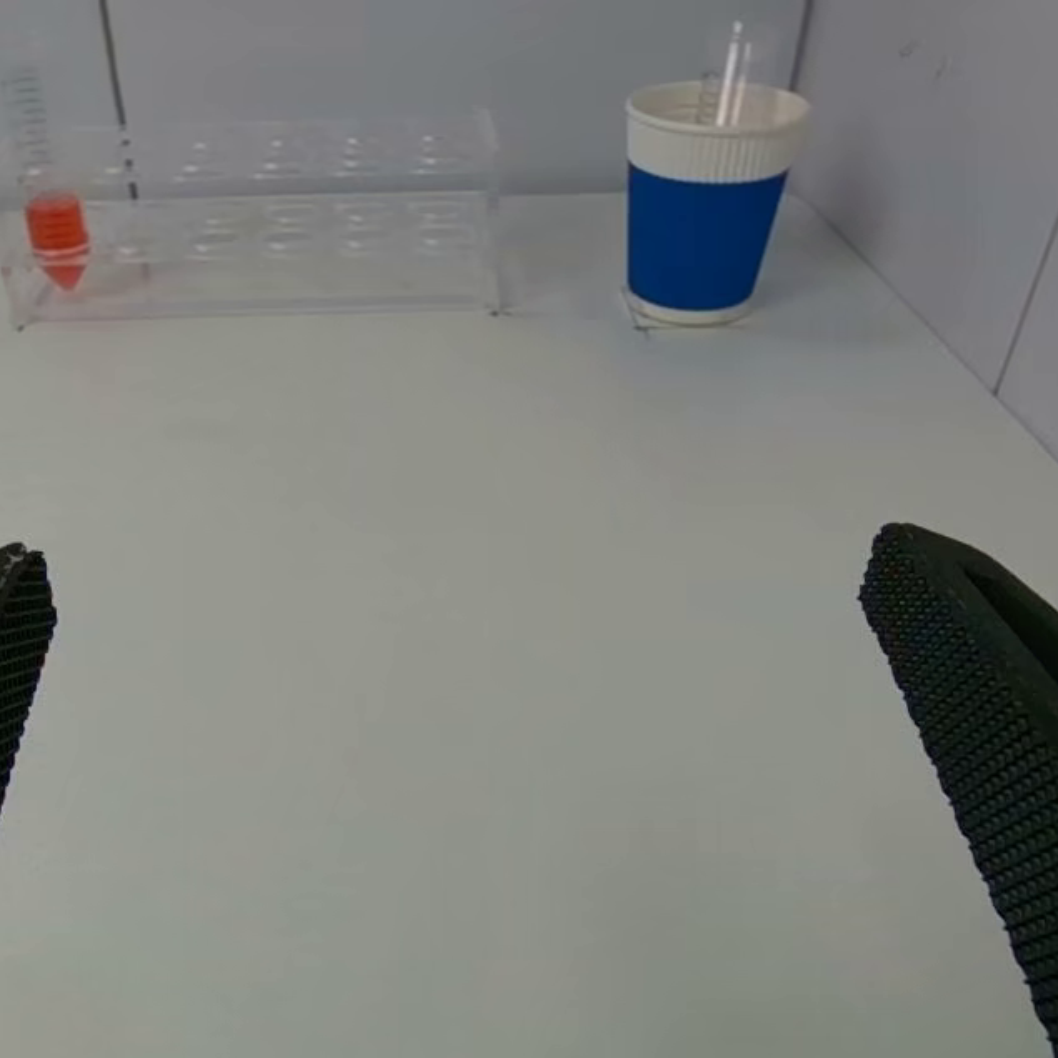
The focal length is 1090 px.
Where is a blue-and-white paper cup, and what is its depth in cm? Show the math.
Position in the image: (703, 169)
Endpoints: (718, 125), (718, 322)
Size in the image = 322 - 125 = 197 px
Physical size: about 8.6 cm
Distance = focal length * physical size / size in the image = 1090 * 8.6 / 197 = 47.6 cm
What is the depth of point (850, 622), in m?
0.332
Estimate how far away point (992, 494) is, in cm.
38.7
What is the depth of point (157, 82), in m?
0.630
